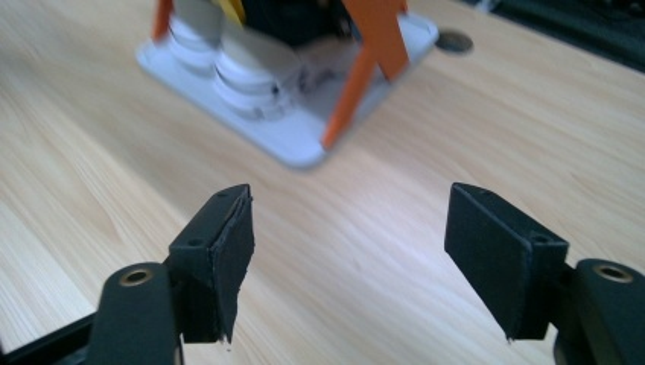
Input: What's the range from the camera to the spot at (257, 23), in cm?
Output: 25.1 centimetres
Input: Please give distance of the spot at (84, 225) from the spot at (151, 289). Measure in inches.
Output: 9.8 inches
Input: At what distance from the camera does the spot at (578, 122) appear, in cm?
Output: 32.2 centimetres
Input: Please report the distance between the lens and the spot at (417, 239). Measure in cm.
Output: 25.6 centimetres
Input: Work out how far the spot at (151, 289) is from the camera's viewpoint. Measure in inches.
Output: 2.4 inches
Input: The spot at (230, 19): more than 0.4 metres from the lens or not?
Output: no
